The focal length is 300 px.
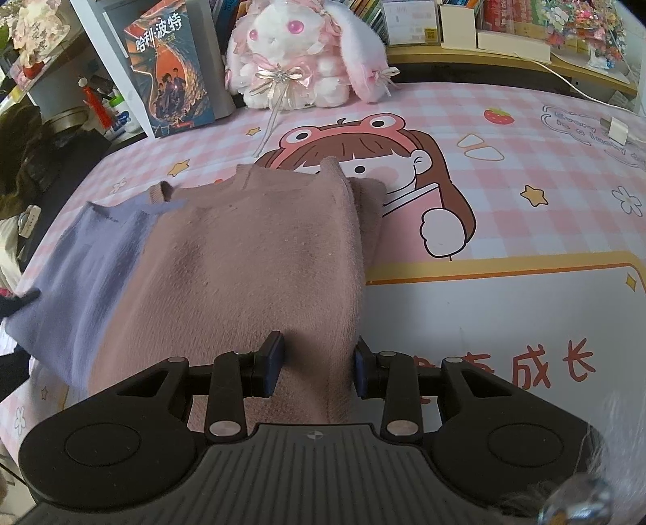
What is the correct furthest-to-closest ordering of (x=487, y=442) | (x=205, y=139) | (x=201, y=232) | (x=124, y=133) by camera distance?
(x=124, y=133)
(x=205, y=139)
(x=201, y=232)
(x=487, y=442)

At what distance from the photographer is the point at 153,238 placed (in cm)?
23.7

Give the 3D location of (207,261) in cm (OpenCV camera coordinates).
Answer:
(-6.6, -0.5, 18.3)

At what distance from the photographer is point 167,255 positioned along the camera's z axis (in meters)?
0.193

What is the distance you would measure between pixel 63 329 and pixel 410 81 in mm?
521

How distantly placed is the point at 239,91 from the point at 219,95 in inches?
1.66

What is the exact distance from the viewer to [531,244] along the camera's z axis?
0.168 meters

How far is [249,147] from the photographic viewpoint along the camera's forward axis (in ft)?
1.072

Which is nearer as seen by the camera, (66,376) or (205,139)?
(66,376)

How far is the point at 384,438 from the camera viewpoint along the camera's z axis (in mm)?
55

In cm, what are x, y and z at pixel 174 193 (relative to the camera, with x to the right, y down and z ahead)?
(-14.9, -8.2, 29.6)

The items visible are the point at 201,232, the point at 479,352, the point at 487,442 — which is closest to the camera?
the point at 487,442

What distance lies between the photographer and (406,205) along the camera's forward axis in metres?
0.216

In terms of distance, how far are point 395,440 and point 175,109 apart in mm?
502

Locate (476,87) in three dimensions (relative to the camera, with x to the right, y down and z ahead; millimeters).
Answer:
(223, -247, 310)

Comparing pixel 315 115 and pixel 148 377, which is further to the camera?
pixel 315 115

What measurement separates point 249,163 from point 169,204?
0.096 metres

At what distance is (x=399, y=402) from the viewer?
66 mm

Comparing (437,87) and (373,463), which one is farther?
(437,87)

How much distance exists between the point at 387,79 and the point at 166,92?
33.3cm

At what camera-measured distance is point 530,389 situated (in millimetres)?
121

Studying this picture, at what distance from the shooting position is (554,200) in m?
0.182

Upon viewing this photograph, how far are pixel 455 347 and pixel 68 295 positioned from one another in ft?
1.112
